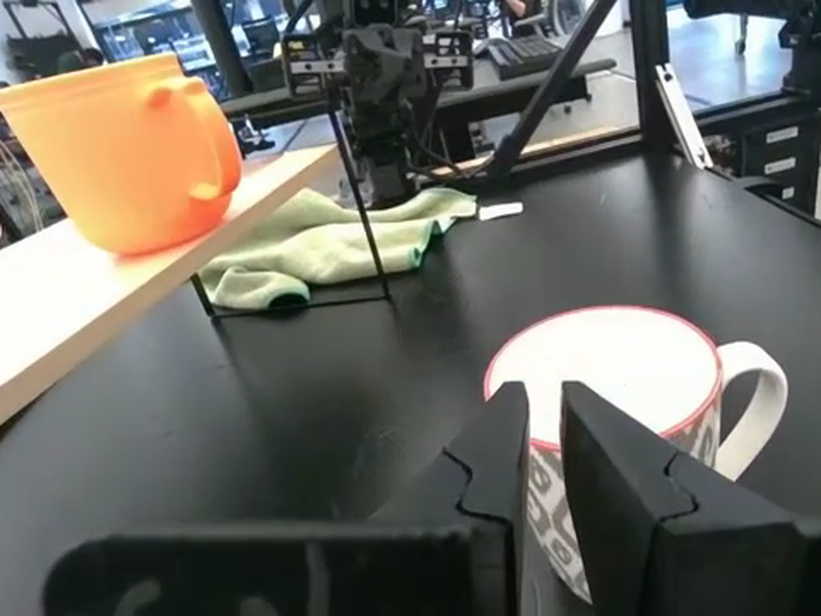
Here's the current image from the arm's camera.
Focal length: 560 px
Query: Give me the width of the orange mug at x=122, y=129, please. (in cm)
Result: approx. 9.6 cm
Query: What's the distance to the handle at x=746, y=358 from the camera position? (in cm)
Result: approx. 20.3 cm
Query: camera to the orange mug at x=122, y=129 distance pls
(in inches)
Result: approx. 10.5 in
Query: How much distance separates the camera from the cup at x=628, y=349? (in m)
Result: approx. 0.201 m
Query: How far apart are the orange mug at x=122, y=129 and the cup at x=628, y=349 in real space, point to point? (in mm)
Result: approx. 260 mm
